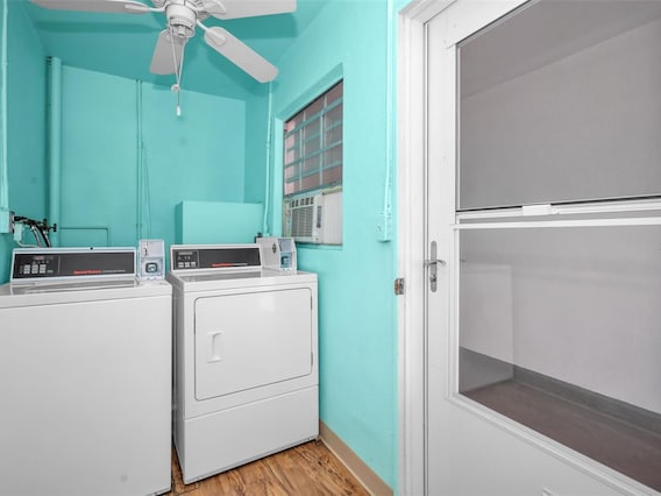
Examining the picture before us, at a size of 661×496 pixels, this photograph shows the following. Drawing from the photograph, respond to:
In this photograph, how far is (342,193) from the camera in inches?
76.5

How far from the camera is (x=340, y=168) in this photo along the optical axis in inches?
82.4

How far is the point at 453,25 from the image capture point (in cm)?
136

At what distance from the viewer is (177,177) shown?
311 cm

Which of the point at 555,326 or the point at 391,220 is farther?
the point at 391,220

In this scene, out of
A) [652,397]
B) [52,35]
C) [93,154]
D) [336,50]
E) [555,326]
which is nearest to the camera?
[652,397]

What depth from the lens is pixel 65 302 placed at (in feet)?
4.63

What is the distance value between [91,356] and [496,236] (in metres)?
1.72

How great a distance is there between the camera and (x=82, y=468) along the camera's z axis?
4.76 feet

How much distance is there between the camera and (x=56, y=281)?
1.67 metres

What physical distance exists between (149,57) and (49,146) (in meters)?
1.01

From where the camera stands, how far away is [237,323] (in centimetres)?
179

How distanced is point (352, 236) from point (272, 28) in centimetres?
152

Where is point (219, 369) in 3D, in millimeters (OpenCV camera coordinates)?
(-571, 624, 1743)

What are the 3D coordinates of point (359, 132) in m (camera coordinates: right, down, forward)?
(0.15, -0.59, 1.74)

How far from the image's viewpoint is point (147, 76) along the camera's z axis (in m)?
2.86

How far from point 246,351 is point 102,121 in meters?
2.38

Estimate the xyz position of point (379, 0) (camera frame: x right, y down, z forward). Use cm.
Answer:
(23, -115, 158)

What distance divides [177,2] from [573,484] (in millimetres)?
2302

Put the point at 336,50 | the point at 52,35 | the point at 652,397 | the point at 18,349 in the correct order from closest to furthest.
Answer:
the point at 652,397 < the point at 18,349 < the point at 336,50 < the point at 52,35

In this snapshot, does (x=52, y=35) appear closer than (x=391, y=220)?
No

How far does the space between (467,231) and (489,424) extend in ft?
2.36

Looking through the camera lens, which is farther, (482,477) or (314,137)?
(314,137)
